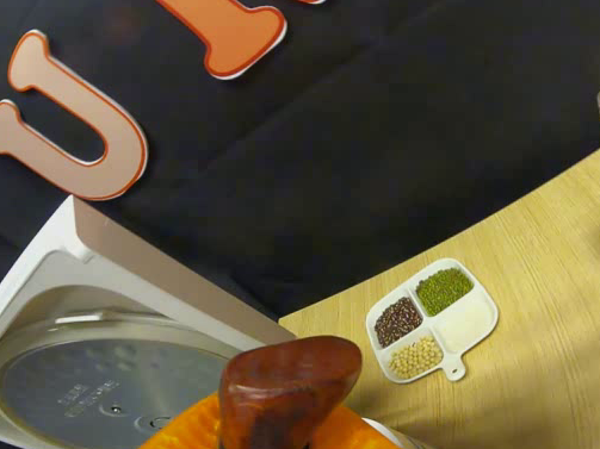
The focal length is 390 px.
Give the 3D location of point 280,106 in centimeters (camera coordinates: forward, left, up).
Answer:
(45.3, 2.1, 16.6)

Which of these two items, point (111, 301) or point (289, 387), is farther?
point (111, 301)

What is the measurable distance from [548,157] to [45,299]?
595mm

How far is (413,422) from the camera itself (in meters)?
0.368

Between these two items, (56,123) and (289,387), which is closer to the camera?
(289,387)

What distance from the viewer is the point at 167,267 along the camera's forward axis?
0.511 feet

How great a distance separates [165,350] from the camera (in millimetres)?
166

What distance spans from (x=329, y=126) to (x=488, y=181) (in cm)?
25.0

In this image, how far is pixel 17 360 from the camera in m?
0.145

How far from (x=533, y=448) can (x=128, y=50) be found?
0.663m

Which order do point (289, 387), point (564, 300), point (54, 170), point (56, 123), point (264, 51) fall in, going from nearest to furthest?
point (289, 387) → point (564, 300) → point (264, 51) → point (56, 123) → point (54, 170)

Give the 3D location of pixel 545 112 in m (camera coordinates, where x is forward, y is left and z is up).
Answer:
(0.421, -0.339, 0.167)

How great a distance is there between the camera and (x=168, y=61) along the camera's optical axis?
0.409 meters

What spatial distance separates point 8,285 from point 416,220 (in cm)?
53.2

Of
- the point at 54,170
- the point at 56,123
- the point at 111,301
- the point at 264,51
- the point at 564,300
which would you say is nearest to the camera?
the point at 111,301

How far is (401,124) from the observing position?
1.505 ft

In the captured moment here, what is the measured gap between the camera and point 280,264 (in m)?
0.649

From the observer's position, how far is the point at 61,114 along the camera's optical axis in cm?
46.3

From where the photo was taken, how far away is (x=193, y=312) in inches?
5.91

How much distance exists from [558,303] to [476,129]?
26.7 cm

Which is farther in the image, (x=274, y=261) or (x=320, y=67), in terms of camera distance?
(x=274, y=261)

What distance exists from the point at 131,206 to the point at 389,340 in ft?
1.497

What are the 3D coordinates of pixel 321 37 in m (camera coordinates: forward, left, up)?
(0.389, -0.030, 0.242)
